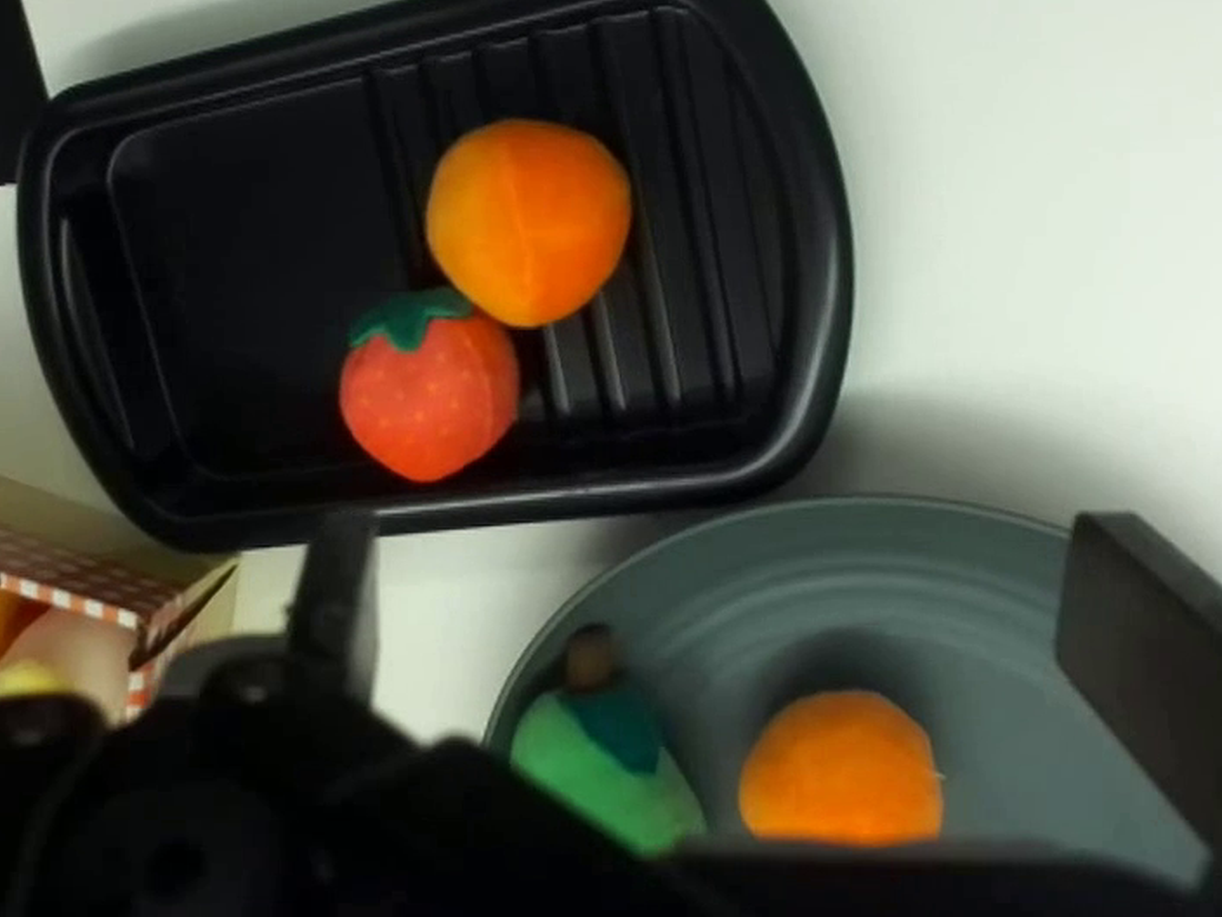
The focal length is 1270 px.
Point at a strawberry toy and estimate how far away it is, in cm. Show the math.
Pixel: (429, 374)
Endpoints: (349, 430), (507, 335)
Size in pixels = √((507 - 349)² + (430 - 335)²) = 184 px
Physical size ≈ 5.2 cm
Distance = focal length × physical size / size in pixels = 1270 × 5.2 / 184 = 35.9 cm
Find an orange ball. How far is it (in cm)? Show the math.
Pixel: (528, 209)
Endpoints: (496, 316), (555, 125)
Size in pixels = √((555 - 496)² + (316 - 125)²) = 200 px
Physical size ≈ 5.3 cm
Distance = focal length × physical size / size in pixels = 1270 × 5.3 / 200 = 33.7 cm
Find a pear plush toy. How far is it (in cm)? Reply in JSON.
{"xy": [591, 751], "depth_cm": 35.8}
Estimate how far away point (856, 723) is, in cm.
34.1
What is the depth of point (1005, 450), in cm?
35.0
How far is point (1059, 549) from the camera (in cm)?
32.0
